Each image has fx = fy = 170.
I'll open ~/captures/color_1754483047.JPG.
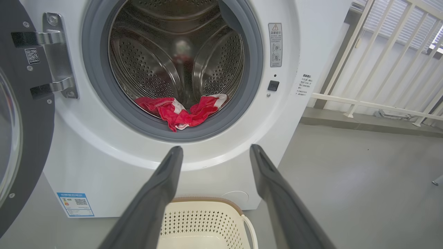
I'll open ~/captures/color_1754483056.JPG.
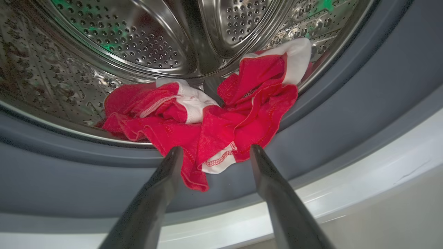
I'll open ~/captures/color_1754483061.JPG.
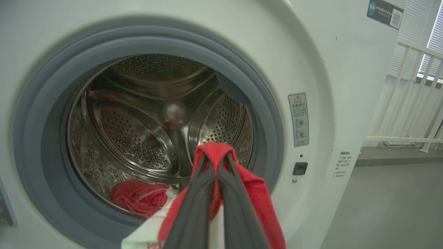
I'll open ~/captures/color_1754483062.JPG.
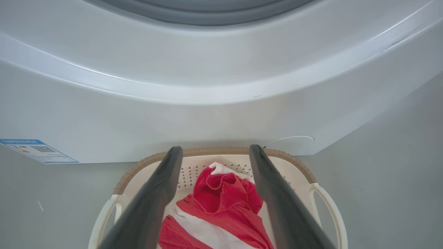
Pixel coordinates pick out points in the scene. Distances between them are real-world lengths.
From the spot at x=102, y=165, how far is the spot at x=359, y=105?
432 mm

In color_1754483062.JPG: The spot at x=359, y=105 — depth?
203 mm

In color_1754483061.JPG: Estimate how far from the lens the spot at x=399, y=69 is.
1251 mm

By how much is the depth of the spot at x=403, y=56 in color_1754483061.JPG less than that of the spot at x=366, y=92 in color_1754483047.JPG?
245 mm

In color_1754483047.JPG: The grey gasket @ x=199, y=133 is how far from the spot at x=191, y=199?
188 mm

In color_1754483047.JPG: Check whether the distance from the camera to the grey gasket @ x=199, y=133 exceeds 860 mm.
nope

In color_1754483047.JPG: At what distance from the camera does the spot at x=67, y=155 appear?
343 mm

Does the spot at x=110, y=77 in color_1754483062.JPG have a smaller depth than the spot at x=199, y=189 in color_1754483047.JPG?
yep

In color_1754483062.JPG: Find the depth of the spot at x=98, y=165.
325 mm

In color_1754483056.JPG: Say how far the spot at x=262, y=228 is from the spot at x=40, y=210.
214 mm

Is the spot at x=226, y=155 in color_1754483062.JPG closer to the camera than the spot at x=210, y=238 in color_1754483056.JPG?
nope

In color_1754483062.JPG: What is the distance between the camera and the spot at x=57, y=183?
299 mm

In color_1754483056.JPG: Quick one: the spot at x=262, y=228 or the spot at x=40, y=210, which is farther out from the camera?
the spot at x=262, y=228

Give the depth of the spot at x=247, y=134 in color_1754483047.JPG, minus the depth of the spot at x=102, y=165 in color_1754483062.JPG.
86 mm

